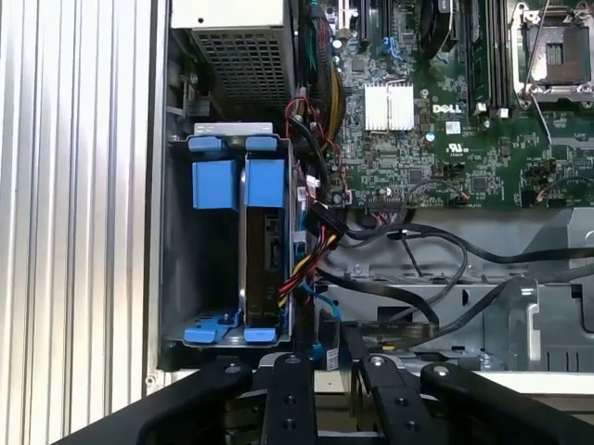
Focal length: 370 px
Point (153, 401) — depth? Round it.
Answer:
Close to 0.09 m.
Tell me if point (159, 412) is nearer to the camera than 0.03 m. Write 1 for yes and 0 for no.
Answer:
0
Looking at this photo, what's the depth of point (426, 73)? Round it.
Answer:
About 0.34 m.
In this picture, how far from the camera is point (21, 417)? Round it.
Answer:
About 0.35 m.
Please tell me whether point (362, 112) or point (317, 136) is farther from the camera.
Answer:
Point (362, 112) is further.
For this image, determine the depth of point (141, 151). Round it.
Answer:
About 0.36 m from the camera.
